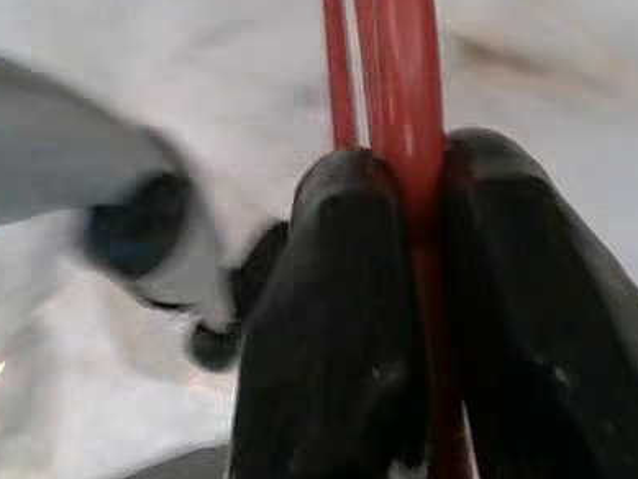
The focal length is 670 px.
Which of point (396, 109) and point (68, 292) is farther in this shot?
point (68, 292)

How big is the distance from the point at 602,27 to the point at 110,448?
30.37 inches

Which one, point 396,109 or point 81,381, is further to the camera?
point 81,381

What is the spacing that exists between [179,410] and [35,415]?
197 mm

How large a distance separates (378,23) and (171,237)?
0.350 metres

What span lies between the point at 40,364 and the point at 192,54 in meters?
0.450

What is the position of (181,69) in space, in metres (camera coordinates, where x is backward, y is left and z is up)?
(-0.905, 0.190, 0.235)

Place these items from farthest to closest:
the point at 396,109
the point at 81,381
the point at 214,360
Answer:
1. the point at 81,381
2. the point at 214,360
3. the point at 396,109

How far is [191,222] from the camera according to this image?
0.432 metres

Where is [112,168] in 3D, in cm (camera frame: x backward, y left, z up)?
(-36.6, 11.3, 4.0)

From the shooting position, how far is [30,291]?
0.887 m

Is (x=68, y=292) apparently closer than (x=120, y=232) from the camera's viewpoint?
No

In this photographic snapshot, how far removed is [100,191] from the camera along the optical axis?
1.210 ft

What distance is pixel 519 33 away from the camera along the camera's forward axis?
79.9 cm

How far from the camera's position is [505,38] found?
0.802 meters

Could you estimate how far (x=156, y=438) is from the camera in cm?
77.2

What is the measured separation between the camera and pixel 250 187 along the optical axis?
2.712ft

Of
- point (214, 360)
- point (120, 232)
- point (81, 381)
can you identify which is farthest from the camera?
point (81, 381)

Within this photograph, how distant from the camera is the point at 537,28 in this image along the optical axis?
795 millimetres

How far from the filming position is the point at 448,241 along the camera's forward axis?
0.247ft

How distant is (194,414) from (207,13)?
0.537 m

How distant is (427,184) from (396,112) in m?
0.010

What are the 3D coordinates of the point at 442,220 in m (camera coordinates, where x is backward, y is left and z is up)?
(-0.079, -0.015, 0.002)
